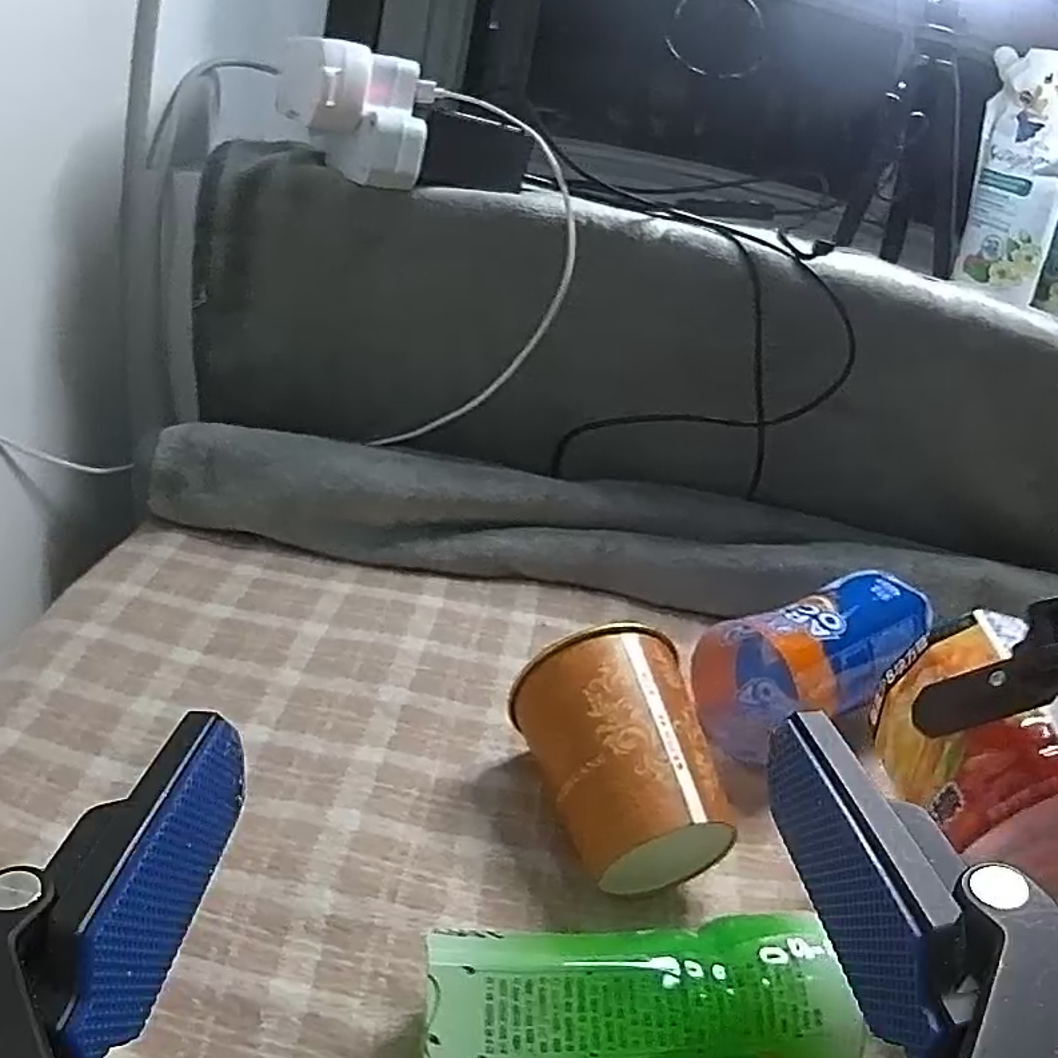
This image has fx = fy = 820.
Q: Moving at the same steady speed straight from the camera, which could the gripper reach first, the orange patterned cup or the green bottle located at (733, 1021)?
A: The green bottle.
Q: With two side-by-side cameras at this spot, which would have the bigger pixel offset between views: the green bottle located at (733, 1021) or the orange patterned cup?
A: The green bottle.
